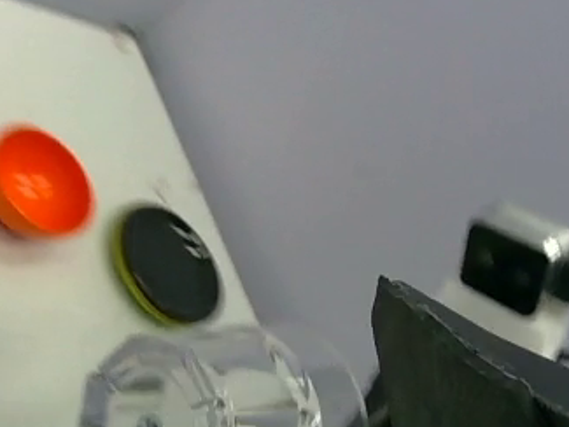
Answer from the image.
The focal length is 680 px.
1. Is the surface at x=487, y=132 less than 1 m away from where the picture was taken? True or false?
True.
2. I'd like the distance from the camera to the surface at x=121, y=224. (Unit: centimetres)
70.6 cm.
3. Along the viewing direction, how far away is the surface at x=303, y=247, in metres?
0.908 m.
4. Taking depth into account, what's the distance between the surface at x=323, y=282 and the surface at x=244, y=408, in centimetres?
65.6 cm.
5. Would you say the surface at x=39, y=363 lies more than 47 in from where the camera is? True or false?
False.
